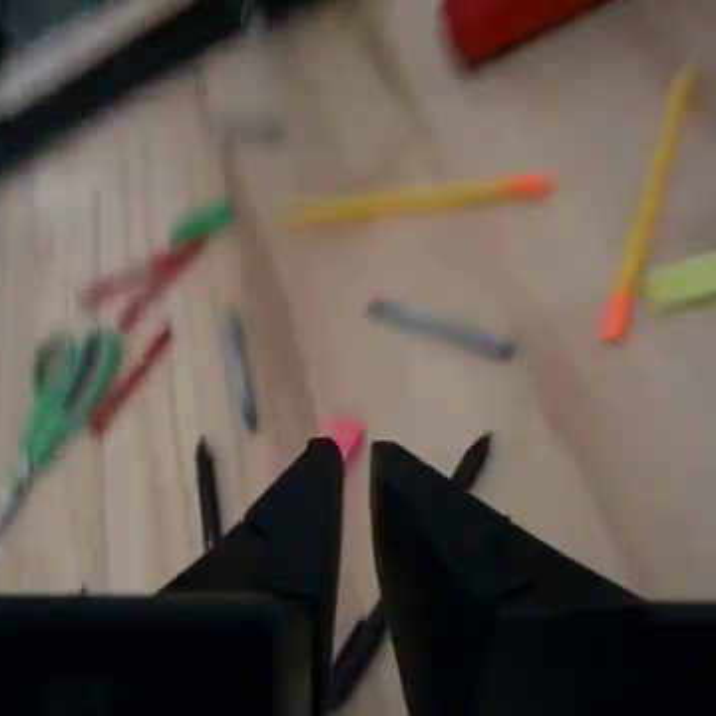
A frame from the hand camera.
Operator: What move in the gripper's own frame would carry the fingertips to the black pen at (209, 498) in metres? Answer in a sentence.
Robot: I'd say 0.065 m left, 0.134 m down and 0.210 m forward.
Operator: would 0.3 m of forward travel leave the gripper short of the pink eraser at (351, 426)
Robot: No
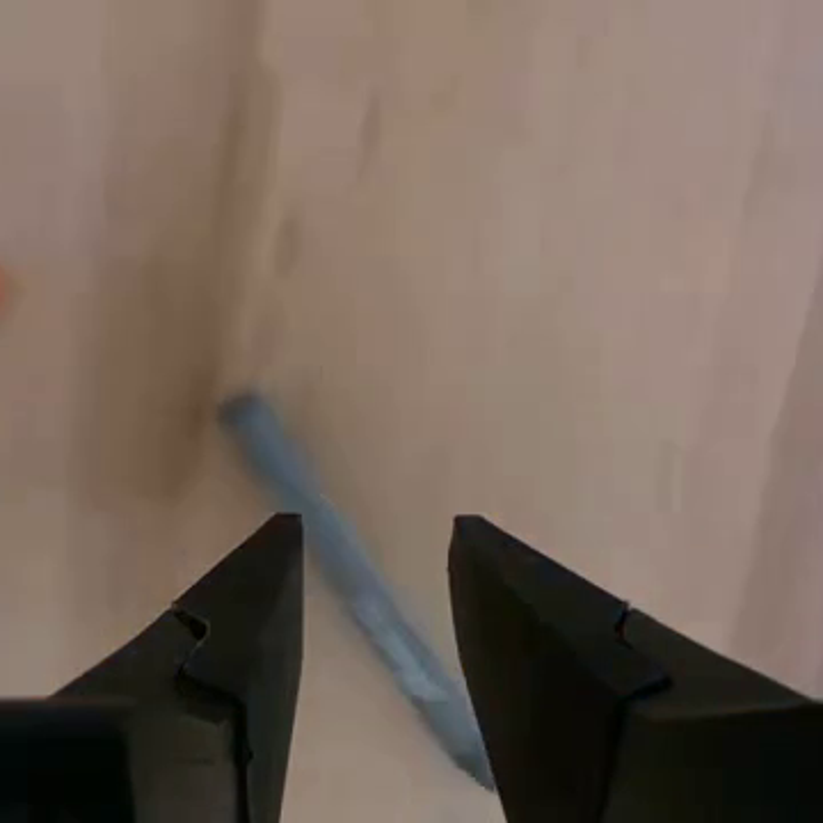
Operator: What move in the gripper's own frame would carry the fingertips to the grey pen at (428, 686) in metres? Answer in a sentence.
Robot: I'd say 0.010 m right, 0.035 m down and 0.010 m forward.
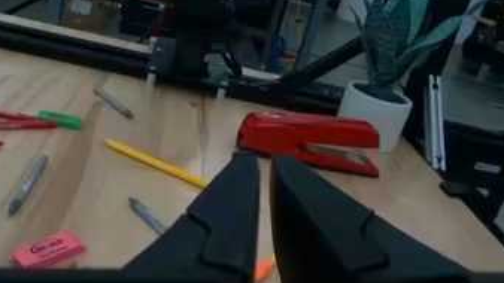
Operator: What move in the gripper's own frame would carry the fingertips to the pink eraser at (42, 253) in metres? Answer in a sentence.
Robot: I'd say 0.139 m left, 0.161 m down and 0.180 m forward.
